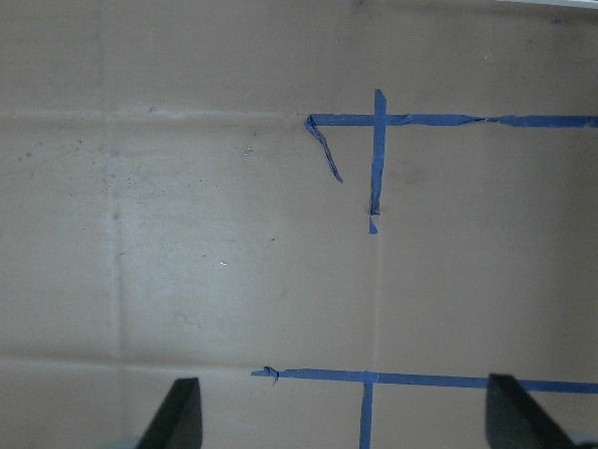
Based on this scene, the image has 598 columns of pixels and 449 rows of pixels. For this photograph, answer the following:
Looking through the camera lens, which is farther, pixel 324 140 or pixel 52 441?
pixel 52 441

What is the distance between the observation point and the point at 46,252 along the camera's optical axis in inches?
18.14

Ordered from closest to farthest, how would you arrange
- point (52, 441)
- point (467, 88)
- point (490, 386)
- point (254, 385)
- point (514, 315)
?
point (490, 386) < point (467, 88) < point (514, 315) < point (254, 385) < point (52, 441)

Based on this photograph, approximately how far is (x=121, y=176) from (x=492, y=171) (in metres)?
0.341

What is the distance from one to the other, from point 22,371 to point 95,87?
29.9cm

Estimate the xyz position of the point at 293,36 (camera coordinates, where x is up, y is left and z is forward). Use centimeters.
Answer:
(16.6, 0.5, 40.8)

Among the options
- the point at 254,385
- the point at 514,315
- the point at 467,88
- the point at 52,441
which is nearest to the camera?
the point at 467,88

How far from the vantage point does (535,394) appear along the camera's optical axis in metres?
0.436

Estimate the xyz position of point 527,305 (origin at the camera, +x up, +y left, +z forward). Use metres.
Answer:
(-0.074, -0.209, 0.424)

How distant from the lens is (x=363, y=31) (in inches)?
15.79

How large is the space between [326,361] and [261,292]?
0.092 metres

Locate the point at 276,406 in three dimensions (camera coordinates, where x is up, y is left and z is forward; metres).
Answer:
(-0.179, 0.022, 0.464)

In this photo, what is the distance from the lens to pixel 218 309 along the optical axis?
0.454m

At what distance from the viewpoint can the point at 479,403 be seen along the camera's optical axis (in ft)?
1.453

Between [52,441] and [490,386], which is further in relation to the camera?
[52,441]

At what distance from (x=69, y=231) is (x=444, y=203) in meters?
0.355

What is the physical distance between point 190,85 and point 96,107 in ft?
0.302

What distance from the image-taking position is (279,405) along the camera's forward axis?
0.463 metres

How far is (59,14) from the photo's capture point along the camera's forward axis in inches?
16.68

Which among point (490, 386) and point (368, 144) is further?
point (368, 144)

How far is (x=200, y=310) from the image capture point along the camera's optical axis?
0.456 m

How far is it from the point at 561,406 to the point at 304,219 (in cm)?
29.9

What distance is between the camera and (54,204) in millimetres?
452
